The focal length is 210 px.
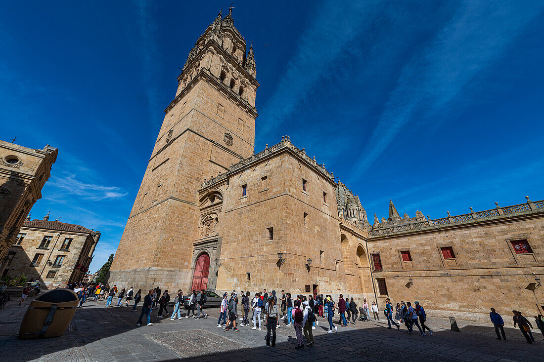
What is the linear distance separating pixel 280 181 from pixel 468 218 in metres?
16.0

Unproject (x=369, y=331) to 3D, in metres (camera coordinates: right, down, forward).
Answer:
(4.37, 6.75, 9.61)

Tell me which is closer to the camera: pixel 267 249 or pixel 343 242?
pixel 267 249

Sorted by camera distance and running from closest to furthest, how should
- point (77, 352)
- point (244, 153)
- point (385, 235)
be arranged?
1. point (77, 352)
2. point (385, 235)
3. point (244, 153)

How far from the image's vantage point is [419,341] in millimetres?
8039

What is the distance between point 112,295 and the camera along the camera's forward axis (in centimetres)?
1341

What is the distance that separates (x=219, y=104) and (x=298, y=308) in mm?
24467

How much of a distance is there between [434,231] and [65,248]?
43250 millimetres

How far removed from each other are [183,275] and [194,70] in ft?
82.2

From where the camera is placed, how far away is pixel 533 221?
15039 mm

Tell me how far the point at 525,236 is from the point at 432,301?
7854 mm

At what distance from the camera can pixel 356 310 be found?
1242cm

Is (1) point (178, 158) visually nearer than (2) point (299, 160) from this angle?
No

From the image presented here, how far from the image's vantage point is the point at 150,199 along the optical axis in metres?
21.4

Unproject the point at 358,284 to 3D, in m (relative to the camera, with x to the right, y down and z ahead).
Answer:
(8.03, 9.62, 19.98)

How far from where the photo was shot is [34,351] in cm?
476

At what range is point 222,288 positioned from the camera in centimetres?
1458

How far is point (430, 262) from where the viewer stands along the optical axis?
59.6ft

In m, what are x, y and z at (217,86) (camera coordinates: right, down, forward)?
(-6.61, -11.43, 25.97)

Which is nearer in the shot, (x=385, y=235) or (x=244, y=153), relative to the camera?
(x=385, y=235)

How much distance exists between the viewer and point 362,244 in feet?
72.3

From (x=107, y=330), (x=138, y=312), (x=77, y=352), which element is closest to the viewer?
(x=77, y=352)

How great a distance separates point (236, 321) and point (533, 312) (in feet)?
61.2
